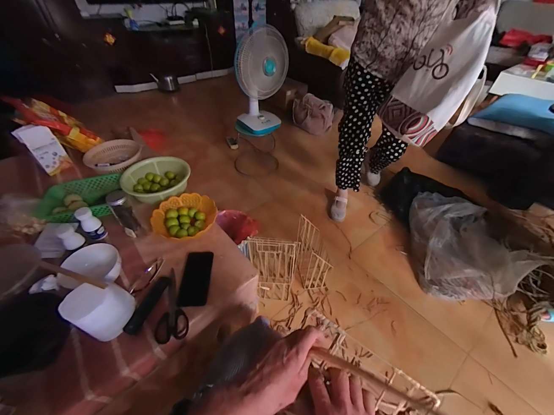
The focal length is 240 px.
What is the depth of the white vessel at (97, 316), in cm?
54.5
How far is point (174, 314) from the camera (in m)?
0.617
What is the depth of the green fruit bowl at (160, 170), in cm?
92.8
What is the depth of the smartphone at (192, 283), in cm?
67.5
